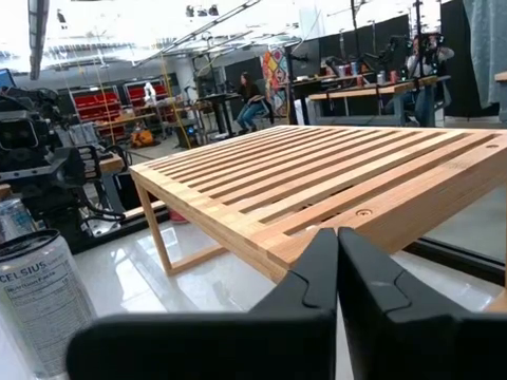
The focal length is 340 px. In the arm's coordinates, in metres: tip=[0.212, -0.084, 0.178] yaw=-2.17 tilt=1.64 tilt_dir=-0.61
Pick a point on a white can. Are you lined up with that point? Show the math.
White can: at (26, 270)
Going straight down, the gripper lands at: (344, 298)
Offset right in the image ≈ -0.234 m
Offset up in the image ≈ 0.131 m
Image right, in the arm's axes = (cos(yaw), sin(yaw)) = (cos(-2.17), sin(-2.17)) = (-0.564, -0.826)
Image up, in the arm's axes = (-sin(yaw), cos(yaw)) = (0.826, -0.564)
Move = offset right × image right + offset up × image up = -0.234 × (-0.564, -0.826) + 0.131 × (0.826, -0.564) = (0.240, 0.119) m
New position = tip + move = (0.212, -0.084) + (0.240, 0.119) = (0.452, 0.035) m
Length of the move = √(0.240² + 0.119²) = 0.268 m
Lined up (within 0.02 m)? 0.268 ≥ 0.02, so no
